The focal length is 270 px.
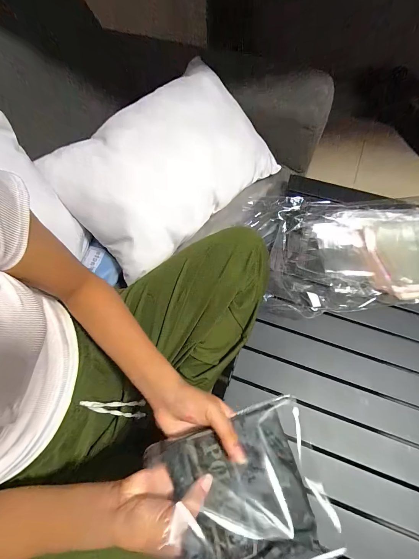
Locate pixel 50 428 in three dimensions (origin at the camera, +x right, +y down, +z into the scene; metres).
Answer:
(-0.196, 0.183, 0.328)

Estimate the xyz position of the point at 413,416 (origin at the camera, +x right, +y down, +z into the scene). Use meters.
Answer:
(0.341, 0.229, 0.444)

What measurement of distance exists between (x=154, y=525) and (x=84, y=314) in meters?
0.249

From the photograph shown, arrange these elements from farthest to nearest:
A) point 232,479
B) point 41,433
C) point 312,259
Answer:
1. point 312,259
2. point 41,433
3. point 232,479

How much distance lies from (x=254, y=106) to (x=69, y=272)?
22.94 inches

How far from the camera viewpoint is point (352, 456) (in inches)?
16.33

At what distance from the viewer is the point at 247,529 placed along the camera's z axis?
9.77 inches

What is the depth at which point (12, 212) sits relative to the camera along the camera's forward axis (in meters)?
0.246

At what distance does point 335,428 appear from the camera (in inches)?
17.15

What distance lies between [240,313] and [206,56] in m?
0.580

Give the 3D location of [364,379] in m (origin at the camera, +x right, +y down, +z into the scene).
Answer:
(0.279, 0.181, 0.480)

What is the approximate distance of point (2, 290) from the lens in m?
0.244

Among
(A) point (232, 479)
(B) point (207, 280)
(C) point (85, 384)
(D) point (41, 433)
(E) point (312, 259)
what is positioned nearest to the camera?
(A) point (232, 479)

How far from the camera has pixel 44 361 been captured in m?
0.349

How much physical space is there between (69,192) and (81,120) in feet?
0.991

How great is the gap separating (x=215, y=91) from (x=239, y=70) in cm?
6.3

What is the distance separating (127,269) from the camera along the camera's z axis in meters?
0.531

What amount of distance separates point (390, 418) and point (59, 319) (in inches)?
21.64

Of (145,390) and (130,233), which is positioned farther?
(130,233)

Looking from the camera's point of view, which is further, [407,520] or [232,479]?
[407,520]

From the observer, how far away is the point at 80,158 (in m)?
0.484

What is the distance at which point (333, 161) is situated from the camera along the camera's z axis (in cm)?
165.1

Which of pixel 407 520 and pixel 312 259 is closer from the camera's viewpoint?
pixel 407 520
